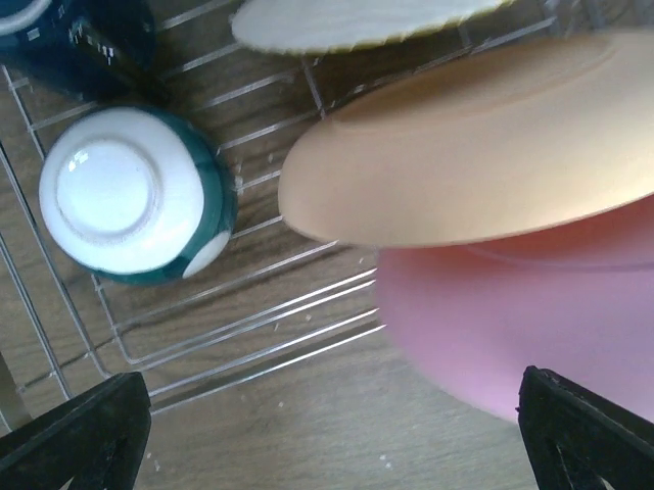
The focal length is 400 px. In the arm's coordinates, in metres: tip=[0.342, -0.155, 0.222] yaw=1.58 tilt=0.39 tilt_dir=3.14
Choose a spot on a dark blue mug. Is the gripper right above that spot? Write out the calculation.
Dark blue mug: at (89, 48)
Going straight down, the gripper lands at: (331, 280)
Error right in the image ≈ -0.124 m
Error up in the image ≈ 0.135 m
Image right, in the arm's axes = (cos(yaw), sin(yaw)) = (cos(1.58), sin(1.58)) = (-0.009, 1.000)
Image up, in the arm's axes = (-sin(yaw), cos(yaw)) = (-1.000, -0.009)
Move = error right * image right + error up * image up = -0.124 * (-0.009, 1.000) + 0.135 * (-1.000, -0.009) = (-0.134, -0.125) m
New position = tip + move = (0.342, -0.155) + (-0.134, -0.125) = (0.208, -0.280) m
Length of the move = sqrt((-0.134)^2 + (-0.125)^2) = 0.183 m
Lined up (within 0.02 m)? 0.183 >= 0.02, so no
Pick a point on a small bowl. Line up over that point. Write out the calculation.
Small bowl: at (137, 191)
Going straight down, the gripper lands at: (331, 280)
Error right in the image ≈ -0.104 m
Error up in the image ≈ 0.062 m
Image right, in the arm's axes = (cos(yaw), sin(yaw)) = (cos(1.58), sin(1.58)) = (-0.009, 1.000)
Image up, in the arm's axes = (-sin(yaw), cos(yaw)) = (-1.000, -0.009)
Move = error right * image right + error up * image up = -0.104 * (-0.009, 1.000) + 0.062 * (-1.000, -0.009) = (-0.061, -0.105) m
New position = tip + move = (0.342, -0.155) + (-0.061, -0.105) = (0.281, -0.260) m
Length of the move = sqrt((-0.061)^2 + (-0.105)^2) = 0.121 m
Lined up already (within 0.02 m)? 0.121 >= 0.02, so no
